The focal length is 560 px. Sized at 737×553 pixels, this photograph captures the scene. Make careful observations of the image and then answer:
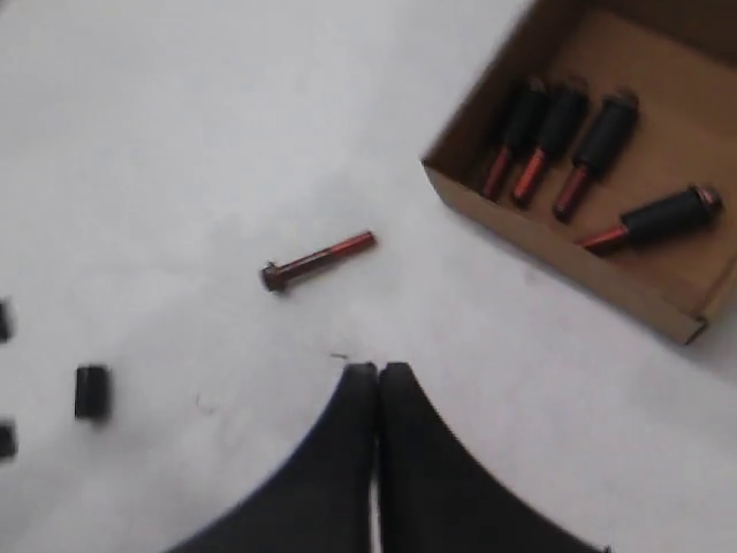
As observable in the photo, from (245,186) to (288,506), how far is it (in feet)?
1.036

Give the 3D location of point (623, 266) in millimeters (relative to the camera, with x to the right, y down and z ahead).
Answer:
(129, 7, 291)

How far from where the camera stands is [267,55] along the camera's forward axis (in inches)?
15.23

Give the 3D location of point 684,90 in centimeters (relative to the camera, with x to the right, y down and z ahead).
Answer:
(16.7, -8.7, 30.6)

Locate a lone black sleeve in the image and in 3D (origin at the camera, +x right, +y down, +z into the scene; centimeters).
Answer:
(93, 393), at (-16.9, 8.5, 34.6)

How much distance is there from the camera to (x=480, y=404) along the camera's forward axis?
0.963 ft

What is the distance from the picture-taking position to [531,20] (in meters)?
0.298

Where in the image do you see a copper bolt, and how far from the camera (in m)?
[317, 260], 0.335 m

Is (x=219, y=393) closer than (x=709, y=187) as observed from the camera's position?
No

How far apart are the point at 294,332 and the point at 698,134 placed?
0.245m

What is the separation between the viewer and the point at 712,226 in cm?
28.5

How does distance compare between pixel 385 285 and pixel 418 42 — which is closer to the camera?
pixel 385 285

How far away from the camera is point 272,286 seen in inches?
13.29

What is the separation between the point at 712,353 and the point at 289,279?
22.6 cm

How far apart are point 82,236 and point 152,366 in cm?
11.1

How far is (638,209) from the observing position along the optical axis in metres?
0.286

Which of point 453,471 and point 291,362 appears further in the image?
point 291,362

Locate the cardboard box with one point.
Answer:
[553, 247]

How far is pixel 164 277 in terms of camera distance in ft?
1.195

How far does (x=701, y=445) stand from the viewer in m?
0.263
